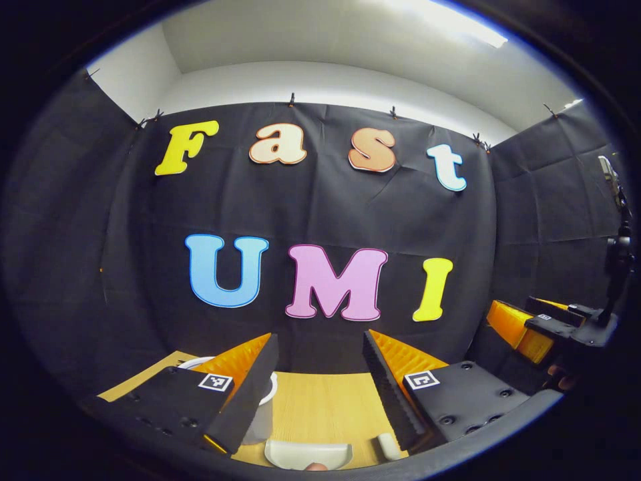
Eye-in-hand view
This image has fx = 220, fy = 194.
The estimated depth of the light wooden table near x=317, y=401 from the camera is 50.4 centimeters.
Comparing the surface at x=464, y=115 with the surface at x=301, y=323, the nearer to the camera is the surface at x=301, y=323.
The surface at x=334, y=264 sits 69.2 centimeters from the camera.
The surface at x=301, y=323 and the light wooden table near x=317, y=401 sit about 32.2 centimeters from each other.
